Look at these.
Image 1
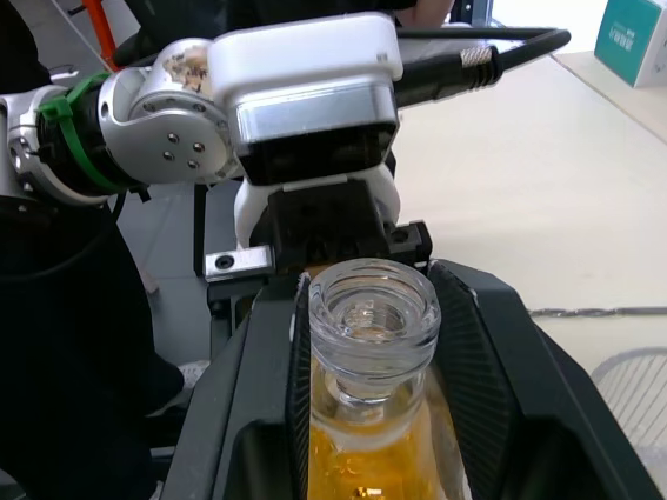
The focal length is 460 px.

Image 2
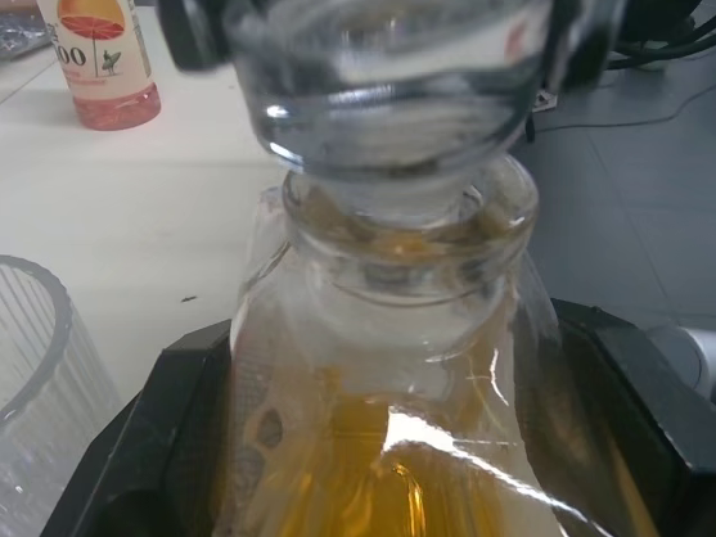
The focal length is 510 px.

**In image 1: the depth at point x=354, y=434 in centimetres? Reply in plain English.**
The distance between the camera and point x=354, y=434 comes out to 9.5 cm.

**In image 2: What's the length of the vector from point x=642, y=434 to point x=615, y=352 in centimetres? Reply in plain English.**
A string stretched from point x=642, y=434 to point x=615, y=352 would measure 1.2 cm.

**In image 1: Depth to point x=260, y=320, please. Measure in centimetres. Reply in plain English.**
From the lens, point x=260, y=320 is about 7.3 cm away.

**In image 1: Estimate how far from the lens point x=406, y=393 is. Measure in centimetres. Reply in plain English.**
The distance from the camera to point x=406, y=393 is 9.3 cm.

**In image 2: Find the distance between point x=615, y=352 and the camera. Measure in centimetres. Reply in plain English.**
As far as I can tell, point x=615, y=352 is 7.1 cm from the camera.

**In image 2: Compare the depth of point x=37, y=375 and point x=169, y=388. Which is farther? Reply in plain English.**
Between point x=37, y=375 and point x=169, y=388, the one lying at greater depth is point x=37, y=375.

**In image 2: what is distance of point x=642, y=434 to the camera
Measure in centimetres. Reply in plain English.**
Point x=642, y=434 appears at a camera distance of 6.3 cm.

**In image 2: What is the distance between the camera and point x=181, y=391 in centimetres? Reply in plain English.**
The estimated depth of point x=181, y=391 from the camera is 6.7 cm.

